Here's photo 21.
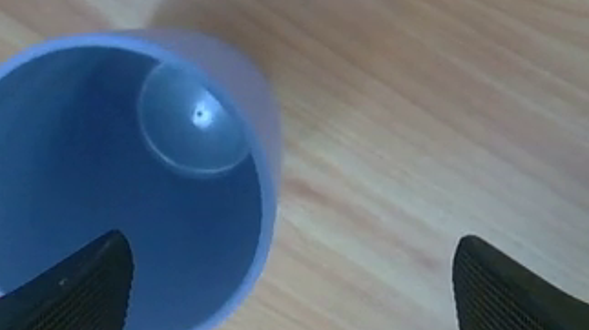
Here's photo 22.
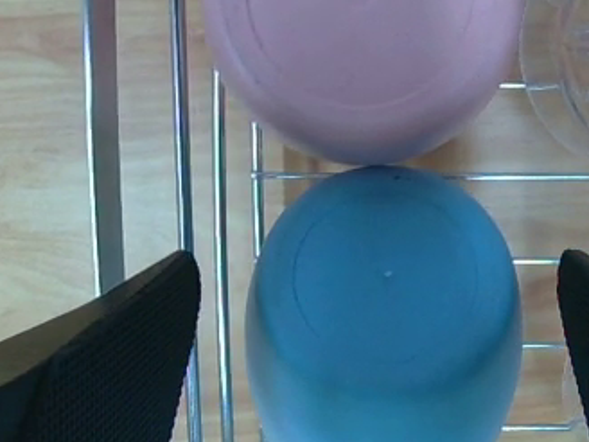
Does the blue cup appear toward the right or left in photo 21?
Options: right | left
left
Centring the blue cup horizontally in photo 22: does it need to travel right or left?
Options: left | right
left
